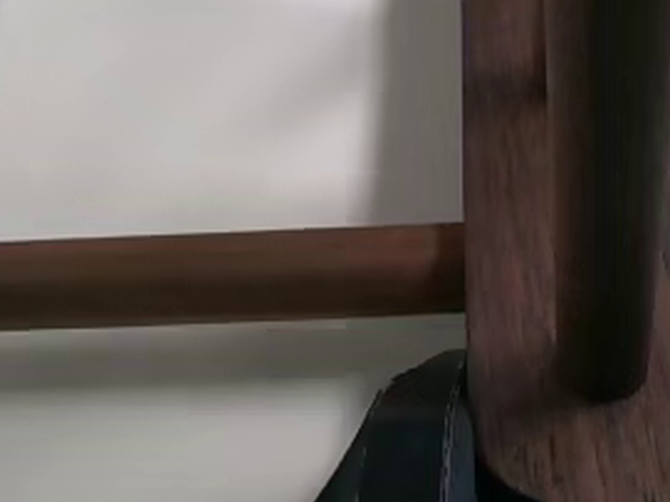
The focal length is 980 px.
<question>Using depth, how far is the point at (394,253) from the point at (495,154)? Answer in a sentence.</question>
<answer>The actual distance between the point at (394,253) and the point at (495,154) is close to 0.015 m.</answer>
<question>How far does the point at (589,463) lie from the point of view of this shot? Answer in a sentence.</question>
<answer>In this image, the depth of the point at (589,463) is roughly 0.075 m.</answer>
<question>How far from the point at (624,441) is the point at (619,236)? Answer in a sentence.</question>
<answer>The point at (619,236) and the point at (624,441) sit about 0.019 m from each other.</answer>
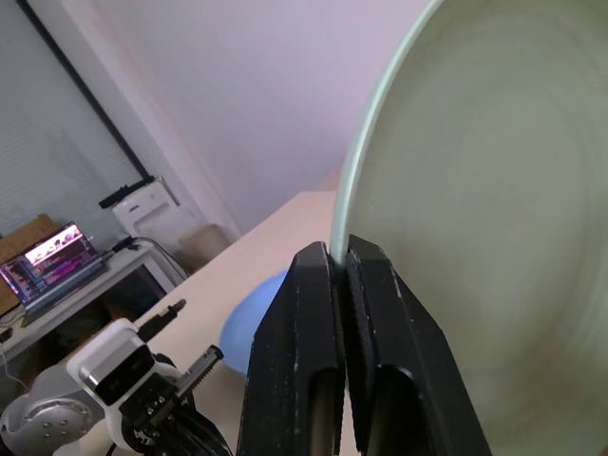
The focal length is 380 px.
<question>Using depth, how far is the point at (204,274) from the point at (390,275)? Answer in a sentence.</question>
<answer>The actual distance between the point at (204,274) and the point at (390,275) is close to 0.735 m.</answer>
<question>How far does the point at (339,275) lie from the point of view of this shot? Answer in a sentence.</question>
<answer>In this image, the depth of the point at (339,275) is roughly 0.084 m.</answer>
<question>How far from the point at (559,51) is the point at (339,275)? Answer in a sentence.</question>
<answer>The point at (339,275) and the point at (559,51) sit about 0.120 m from each other.</answer>
